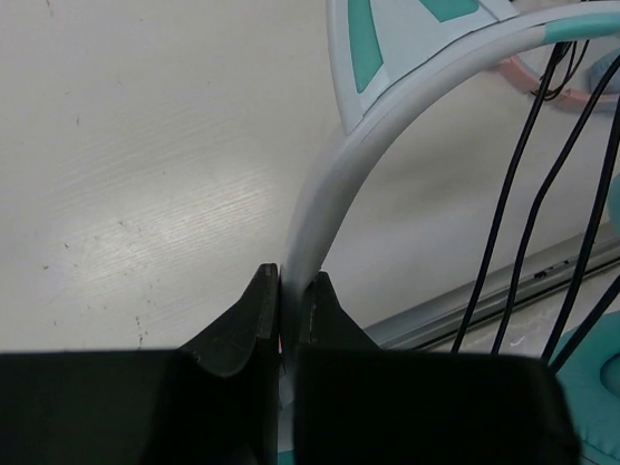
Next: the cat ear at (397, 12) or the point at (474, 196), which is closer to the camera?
the cat ear at (397, 12)
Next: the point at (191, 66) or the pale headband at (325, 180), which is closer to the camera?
the pale headband at (325, 180)
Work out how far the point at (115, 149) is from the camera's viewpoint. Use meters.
~0.385 meters
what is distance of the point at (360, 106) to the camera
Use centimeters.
~11.0 centimeters
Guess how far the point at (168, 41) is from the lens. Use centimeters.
~38.7 centimeters
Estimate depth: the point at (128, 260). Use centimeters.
~38.8 centimeters
